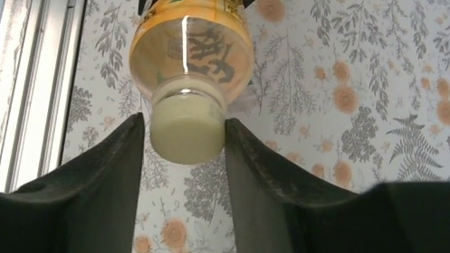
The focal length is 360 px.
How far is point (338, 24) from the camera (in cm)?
54.8
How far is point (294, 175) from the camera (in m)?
0.085
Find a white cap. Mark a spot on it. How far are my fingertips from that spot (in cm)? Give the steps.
Where the fingertips would meet: pixel (183, 124), depth ≈ 14.9 cm
White cap: pixel (186, 129), depth ≈ 13.3 cm
Forward = object depth - fingertip depth = 13.3 - 14.9 = -1.6 cm
Right of the fingertips ≈ 0.2 cm
Down from the fingertips ≈ 0.0 cm
Total distance = √(forward² + right² + down²) = √((-1.6)² + 0.2² + 0.0²) = 1.6 cm
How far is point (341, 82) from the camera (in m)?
0.526
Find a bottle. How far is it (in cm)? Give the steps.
Pixel: (192, 51)
Edge pixels: (139, 24), (253, 59)
Size in pixels = √((253 - 139)² + (59 - 24)²) = 119 px
True size ≈ 5.4 cm
Distance = focal length × true size / size in pixels = 360 × 5.4 / 119 = 16.3 cm
